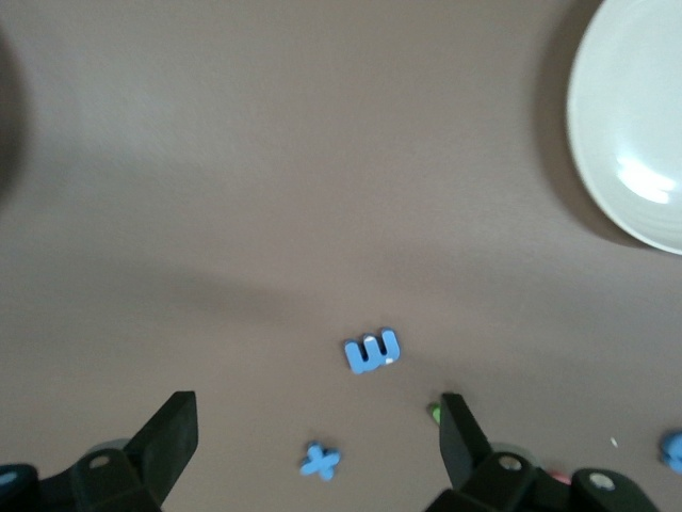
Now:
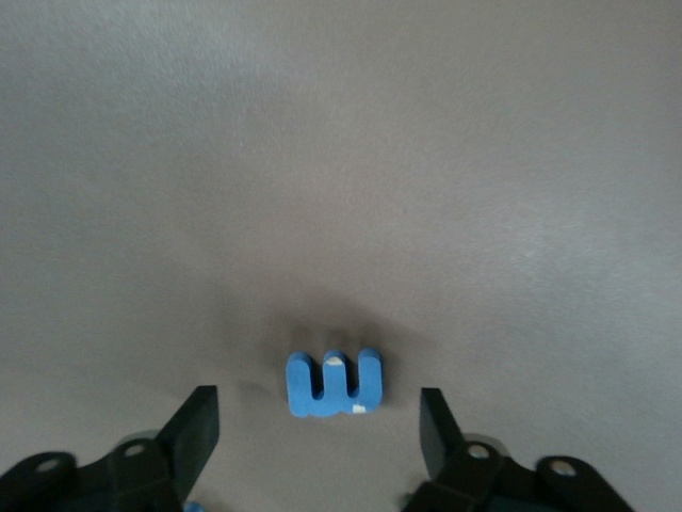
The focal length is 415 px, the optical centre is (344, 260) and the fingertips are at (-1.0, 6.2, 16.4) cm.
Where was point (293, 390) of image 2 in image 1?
[352, 360]
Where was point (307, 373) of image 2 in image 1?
[357, 349]
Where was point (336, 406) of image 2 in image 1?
[376, 362]
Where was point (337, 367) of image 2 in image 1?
[371, 341]
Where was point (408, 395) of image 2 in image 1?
[414, 347]
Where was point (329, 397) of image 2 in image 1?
[372, 358]
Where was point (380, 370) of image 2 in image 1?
[395, 337]
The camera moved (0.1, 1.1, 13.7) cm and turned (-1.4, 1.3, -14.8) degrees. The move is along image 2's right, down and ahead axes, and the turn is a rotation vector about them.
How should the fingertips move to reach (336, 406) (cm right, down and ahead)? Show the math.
Match in image 1: (376, 362)
Lens distortion: small
With the camera's turn undone = (376, 362) rotated by (1.4, -1.3, 14.8) degrees = (341, 355)
Disparity in y = 355 − 406 = -51 px
Pixels from centre = 355 − 260 = 95 px
Depth = (focal length × move down − pixels from centre × move ahead) / disparity = (415 × 1.1 − 95 × 13.7) / (-51) = (456.5 − 1301.5) / (-51) = -845 / (-51) = 16.6 cm
Right of the camera = (x − centre x) × depth / focal length = (336 − 344) × 16.6 / 415 = -0.3 cm
Down from the camera = (y − centre y) × depth / focal length = (406 − 260) × 16.6 / 415 = 5.8 cm
From the fingertips = (right, down, depth) − fingertips = (-0.3, 5.8, 16.6) − (-1.0, 6.2, 16.4) = (0.7, -0.4, 0.2) cm
Would closing now pinch that exact spot? yes
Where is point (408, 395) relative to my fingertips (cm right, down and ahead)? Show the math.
Match in image 1: (414, 347)
Lens distortion: small
With the camera's turn undone = (414, 347) rotated by (1.4, -1.3, 14.8) degrees = (381, 350)
Disparity in y = 350 − 395 = -45 px
Pixels from centre = 350 − 260 = 90 px
Depth = (focal length × move down − pixels from centre × move ahead) / disparity = (415 × 1.1 − 90 × 13.7) / (-45) = (456.5 − 1233) / (-45) = -776.5 / (-45) = 17.3 cm
Right of the camera = (x − centre x) × depth / focal length = (408 − 344) × 17.3 / 415 = 2.7 cm
Down from the camera = (y − centre y) × depth / focal length = (395 − 260) × 17.3 / 415 = 5.6 cm
From the fingertips = (right, down, depth) − fingertips = (2.7, 5.6, 17.3) − (-1.0, 6.2, 16.4) = (3.7, -0.6, 0.9) cm
Would closing now pinch that exact spot? maybe
